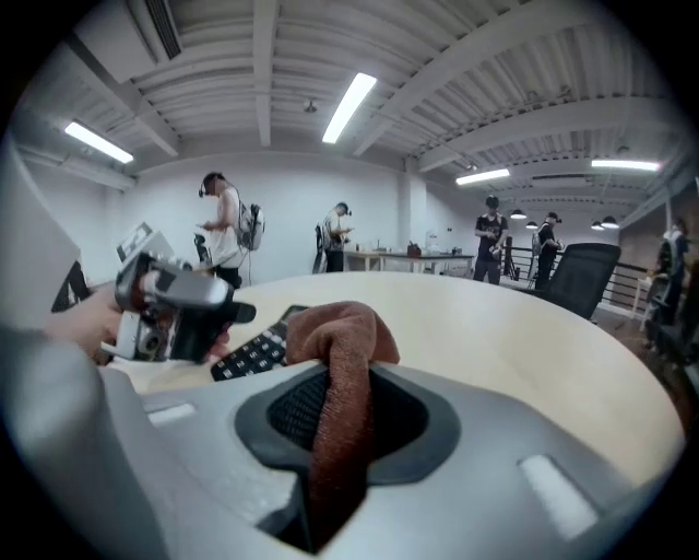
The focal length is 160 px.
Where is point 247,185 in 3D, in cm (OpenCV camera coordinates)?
(-190.0, -174.1, 247.3)

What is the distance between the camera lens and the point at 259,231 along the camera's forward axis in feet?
5.135

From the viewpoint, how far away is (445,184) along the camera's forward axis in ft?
12.974

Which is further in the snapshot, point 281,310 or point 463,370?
point 281,310

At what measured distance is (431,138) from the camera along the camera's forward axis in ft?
7.281

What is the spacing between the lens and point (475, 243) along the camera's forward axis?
4.942m

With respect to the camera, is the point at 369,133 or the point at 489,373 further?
the point at 369,133

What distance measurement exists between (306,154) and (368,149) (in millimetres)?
1373

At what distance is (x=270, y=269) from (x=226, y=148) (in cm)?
251.5

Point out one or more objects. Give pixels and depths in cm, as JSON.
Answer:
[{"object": "brown terry cloth", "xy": [339, 340], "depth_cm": 9.8}]

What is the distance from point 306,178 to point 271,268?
187.2cm

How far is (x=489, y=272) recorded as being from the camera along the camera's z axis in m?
2.006

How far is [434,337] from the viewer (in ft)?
0.858

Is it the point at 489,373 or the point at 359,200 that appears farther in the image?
the point at 359,200

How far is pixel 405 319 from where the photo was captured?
1.086 feet

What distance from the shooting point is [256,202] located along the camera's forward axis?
2.617 metres

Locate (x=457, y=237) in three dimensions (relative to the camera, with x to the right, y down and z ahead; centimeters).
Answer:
(333.4, -134.5, 458.6)

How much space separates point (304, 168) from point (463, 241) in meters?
5.088
